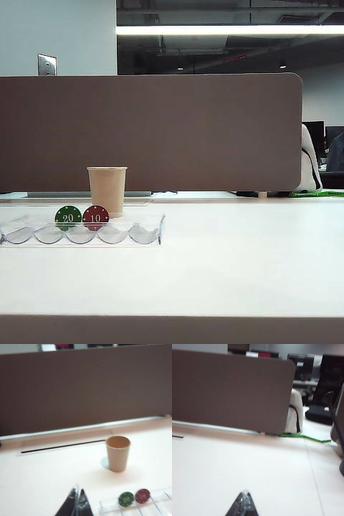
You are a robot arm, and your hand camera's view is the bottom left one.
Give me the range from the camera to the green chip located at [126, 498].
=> The depth is 36.9 cm.
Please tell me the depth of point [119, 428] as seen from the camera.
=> 74.8 cm.
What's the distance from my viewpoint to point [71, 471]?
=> I'd estimate 50.8 cm.
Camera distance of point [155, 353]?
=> Looks like 65.0 cm.
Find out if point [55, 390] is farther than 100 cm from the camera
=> no
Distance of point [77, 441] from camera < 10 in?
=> no
